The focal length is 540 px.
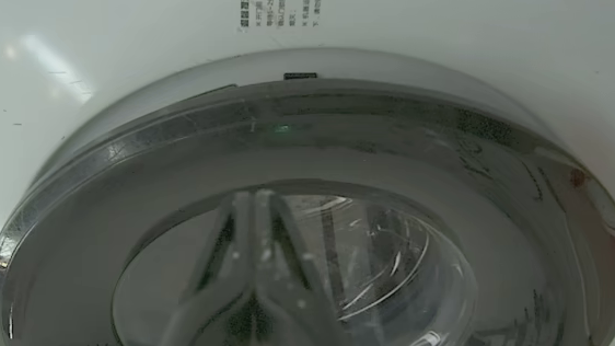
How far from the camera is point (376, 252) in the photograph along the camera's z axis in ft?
1.647

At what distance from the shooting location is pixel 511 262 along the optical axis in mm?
406

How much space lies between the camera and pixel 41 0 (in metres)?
0.285

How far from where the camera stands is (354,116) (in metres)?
0.287

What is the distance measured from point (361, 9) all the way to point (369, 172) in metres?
0.095

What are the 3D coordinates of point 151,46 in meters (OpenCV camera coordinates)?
(-0.092, -0.074, 0.308)

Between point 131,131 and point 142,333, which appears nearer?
point 131,131

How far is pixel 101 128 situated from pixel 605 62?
1.025ft

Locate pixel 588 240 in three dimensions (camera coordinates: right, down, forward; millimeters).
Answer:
(186, 45, 380)

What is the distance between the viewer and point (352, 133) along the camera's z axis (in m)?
0.300

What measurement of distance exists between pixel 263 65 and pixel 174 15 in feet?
0.189

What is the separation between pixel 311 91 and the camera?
0.274 metres

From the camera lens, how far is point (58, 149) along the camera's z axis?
34.3cm

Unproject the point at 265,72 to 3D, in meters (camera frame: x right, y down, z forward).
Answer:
(-0.024, -0.055, 0.296)

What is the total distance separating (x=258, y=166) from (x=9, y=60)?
0.162 metres

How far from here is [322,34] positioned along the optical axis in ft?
1.039

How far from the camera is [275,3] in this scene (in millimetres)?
303

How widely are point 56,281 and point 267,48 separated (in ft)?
0.720

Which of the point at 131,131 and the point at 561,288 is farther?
the point at 561,288

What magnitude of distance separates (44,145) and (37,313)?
131 mm

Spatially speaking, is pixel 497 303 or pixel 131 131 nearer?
pixel 131 131
